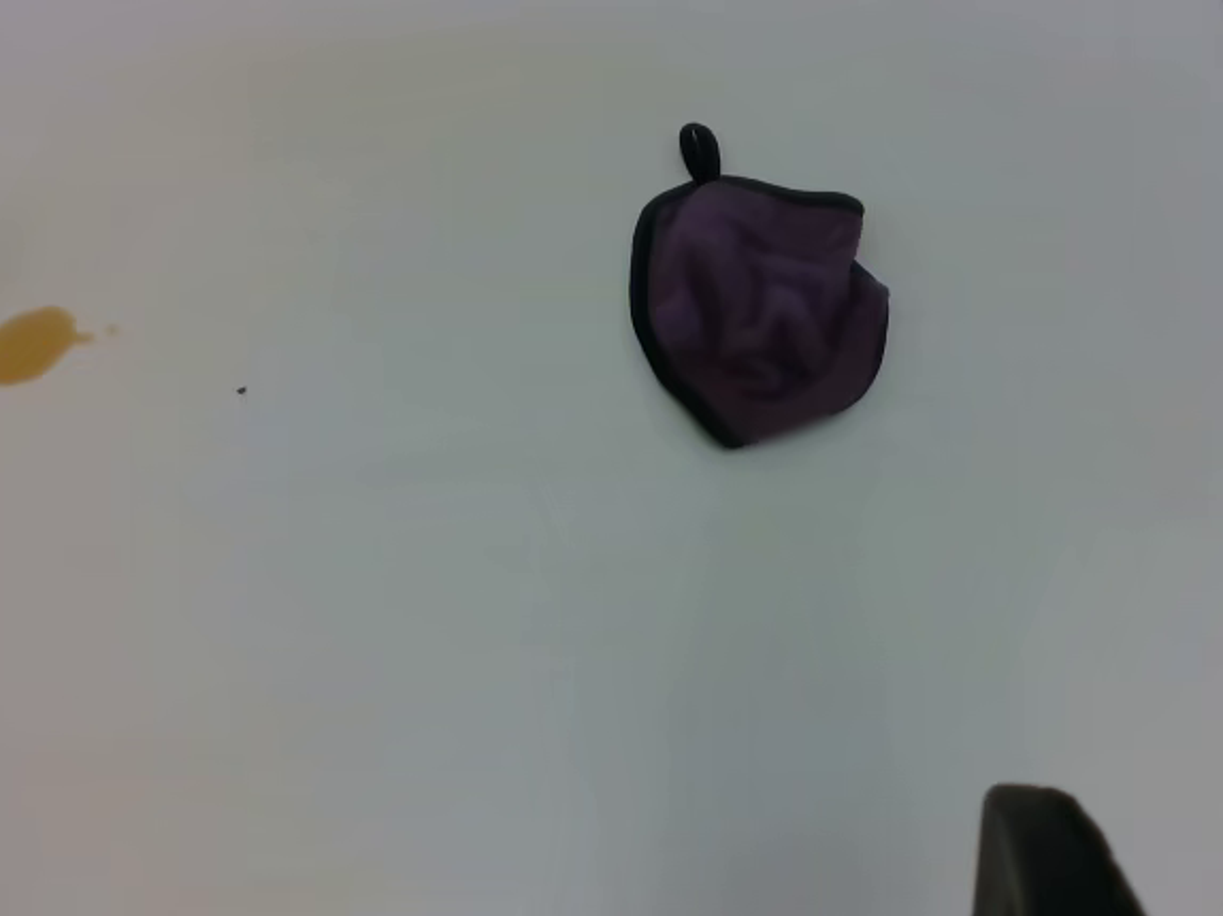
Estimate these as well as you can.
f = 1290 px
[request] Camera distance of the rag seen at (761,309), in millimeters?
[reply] 596
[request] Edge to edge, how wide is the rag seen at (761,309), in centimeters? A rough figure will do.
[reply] 13
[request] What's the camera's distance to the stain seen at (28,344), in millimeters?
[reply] 594
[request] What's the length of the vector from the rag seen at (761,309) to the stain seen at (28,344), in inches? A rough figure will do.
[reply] 13
